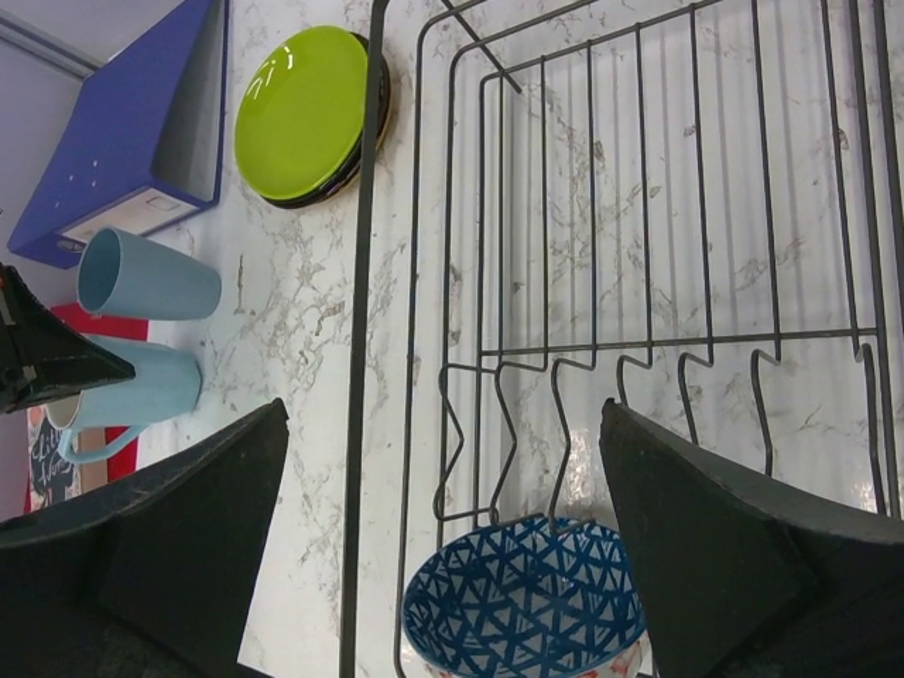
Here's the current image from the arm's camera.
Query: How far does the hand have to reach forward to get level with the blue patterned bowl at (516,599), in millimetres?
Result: 6 millimetres
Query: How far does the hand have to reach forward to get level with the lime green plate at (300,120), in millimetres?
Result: 374 millimetres
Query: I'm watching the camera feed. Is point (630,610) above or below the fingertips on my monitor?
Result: below
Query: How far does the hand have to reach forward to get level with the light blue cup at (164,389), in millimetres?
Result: 214 millimetres
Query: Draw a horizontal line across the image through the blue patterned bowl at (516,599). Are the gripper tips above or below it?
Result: above
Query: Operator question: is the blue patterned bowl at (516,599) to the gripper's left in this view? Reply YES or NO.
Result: NO
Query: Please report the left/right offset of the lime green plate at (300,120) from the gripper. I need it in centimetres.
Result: 12.5 centimetres to the left
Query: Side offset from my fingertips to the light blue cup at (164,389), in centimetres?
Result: 25.8 centimetres to the left
